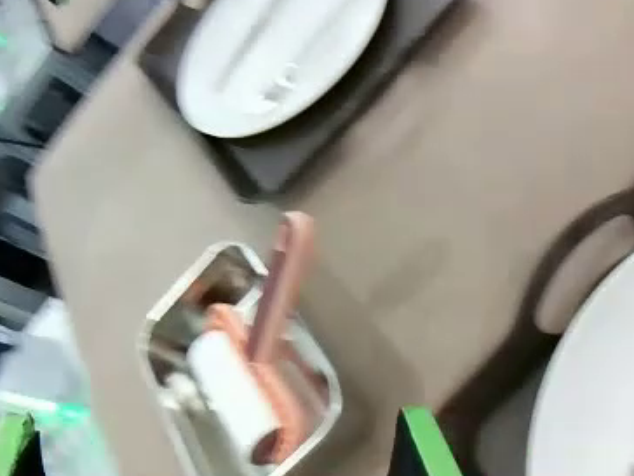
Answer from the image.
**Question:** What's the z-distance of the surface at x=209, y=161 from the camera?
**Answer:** Approx. 62.7cm

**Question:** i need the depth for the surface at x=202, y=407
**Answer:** Approx. 47.6cm

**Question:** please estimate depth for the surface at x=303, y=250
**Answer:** Approx. 37.5cm

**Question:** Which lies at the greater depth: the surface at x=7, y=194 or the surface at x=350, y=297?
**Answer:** The surface at x=7, y=194

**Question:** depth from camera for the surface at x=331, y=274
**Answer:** Approx. 47.5cm

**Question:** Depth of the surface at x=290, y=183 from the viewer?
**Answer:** Approx. 53.6cm

